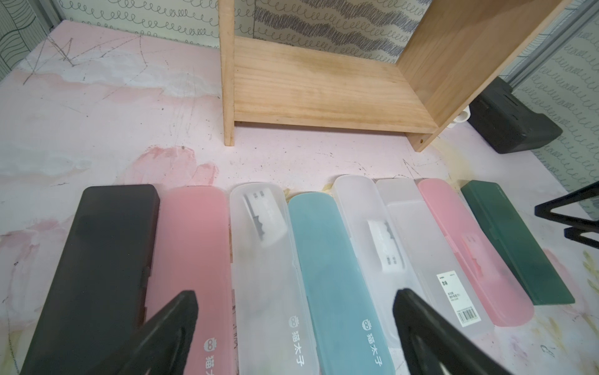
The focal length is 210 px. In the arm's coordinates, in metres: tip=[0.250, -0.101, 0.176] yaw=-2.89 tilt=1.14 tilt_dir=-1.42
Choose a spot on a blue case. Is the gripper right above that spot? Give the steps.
Blue case: pixel (352, 349)
Where the gripper would land: (264, 331)
Gap right in the image ≈ 0.092 m
Gap up in the image ≈ -0.013 m
Image right, in the arm's axes = (cos(yaw), sin(yaw)) = (cos(-2.89), sin(-2.89)) = (-0.969, -0.249)
Image up, in the arm's axes = (-sin(yaw), cos(yaw)) = (0.249, -0.969)
Move = gap right · image right + gap up · image up = 0.092 · (-0.969, -0.249) + (-0.013) · (0.249, -0.969) = (-0.092, -0.010) m
Target = tip + move = (0.250, -0.101) + (-0.092, -0.010) = (0.158, -0.111) m
Distance to move = √((-0.092)² + (-0.010)²) = 0.093 m
Lined up (within 0.02 m)? 0.093 ≥ 0.02, so no
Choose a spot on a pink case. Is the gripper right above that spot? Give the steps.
Pink case: pixel (504, 298)
Where the gripper would land: (264, 331)
Gap right in the image ≈ 0.334 m
Gap up in the image ≈ 0.040 m
Image right, in the arm's axes = (cos(yaw), sin(yaw)) = (cos(-2.89), sin(-2.89)) = (-0.969, -0.249)
Image up, in the arm's axes = (-sin(yaw), cos(yaw)) = (0.249, -0.969)
Move = gap right · image right + gap up · image up = 0.334 · (-0.969, -0.249) + 0.040 · (0.249, -0.969) = (-0.314, -0.122) m
Target = tip + move = (0.250, -0.101) + (-0.314, -0.122) = (-0.064, -0.223) m
Distance to move = √((-0.314)² + (-0.122)²) = 0.337 m
Lined up (within 0.02 m)? 0.337 ≥ 0.02, so no
